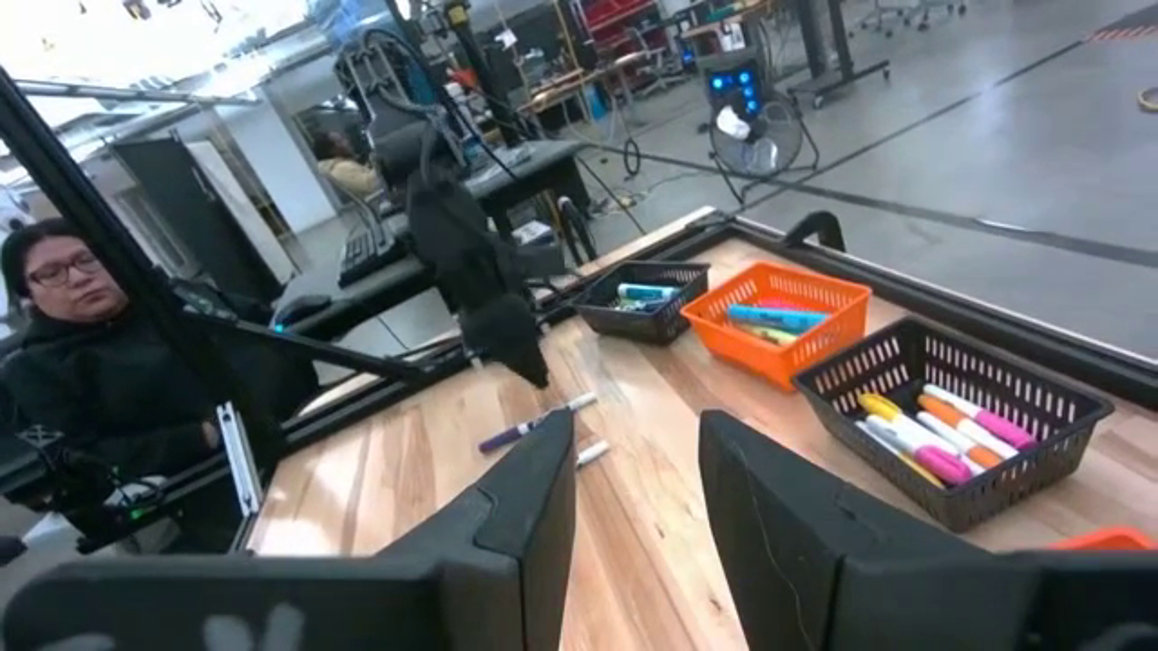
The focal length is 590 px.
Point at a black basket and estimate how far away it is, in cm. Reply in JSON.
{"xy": [914, 353], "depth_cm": 45.4}
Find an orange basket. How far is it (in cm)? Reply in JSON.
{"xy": [766, 281], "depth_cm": 62.5}
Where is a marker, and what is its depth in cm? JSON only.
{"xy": [990, 422], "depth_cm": 38.8}
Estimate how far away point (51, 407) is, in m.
0.828
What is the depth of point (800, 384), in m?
0.445
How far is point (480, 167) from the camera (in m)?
1.469
